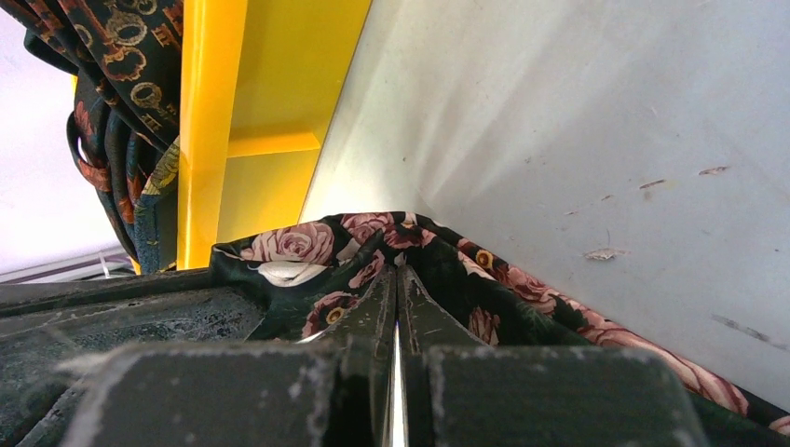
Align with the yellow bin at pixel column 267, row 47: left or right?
left
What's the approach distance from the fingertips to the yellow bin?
3.6 cm
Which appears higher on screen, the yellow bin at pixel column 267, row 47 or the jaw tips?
the yellow bin at pixel column 267, row 47
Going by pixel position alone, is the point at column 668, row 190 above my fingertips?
yes
